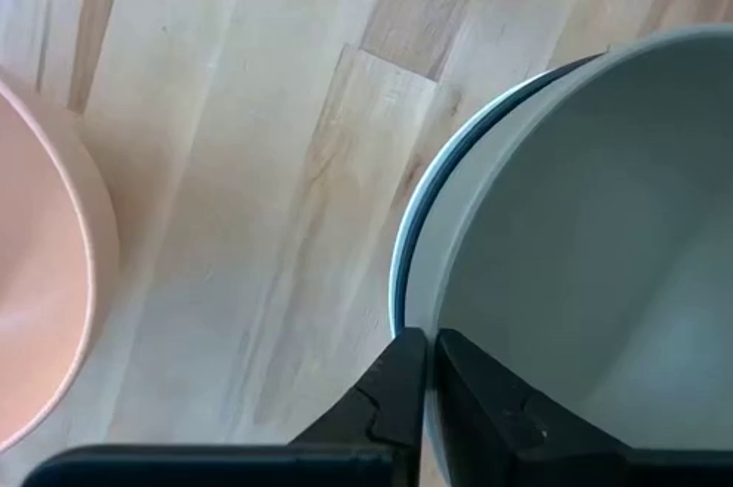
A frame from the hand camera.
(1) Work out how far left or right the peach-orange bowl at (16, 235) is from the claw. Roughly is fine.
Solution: My estimate is 174 mm to the left.
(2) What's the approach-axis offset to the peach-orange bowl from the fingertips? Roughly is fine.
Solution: 102 mm more.
